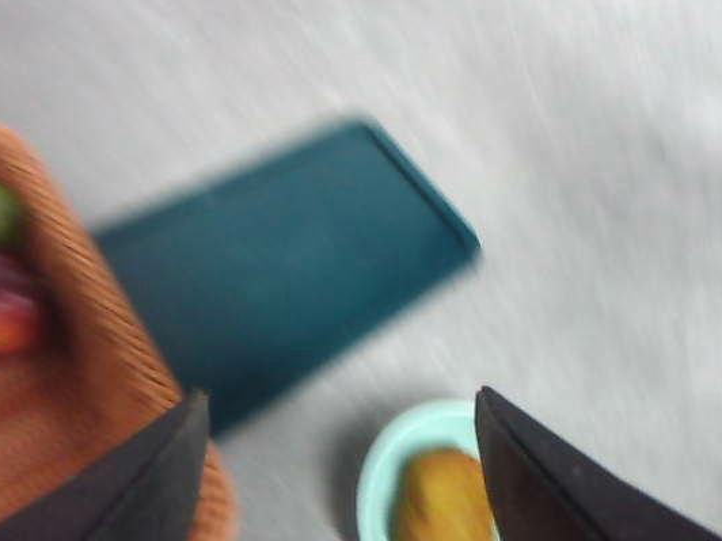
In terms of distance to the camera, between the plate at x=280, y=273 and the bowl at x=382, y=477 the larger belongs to the plate.
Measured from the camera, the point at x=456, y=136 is 53.8 centimeters away.
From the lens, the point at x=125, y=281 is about 39.8 centimeters away.
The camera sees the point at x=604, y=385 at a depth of 45.0 centimeters.
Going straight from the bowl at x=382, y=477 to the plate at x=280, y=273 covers 15.2 centimeters.
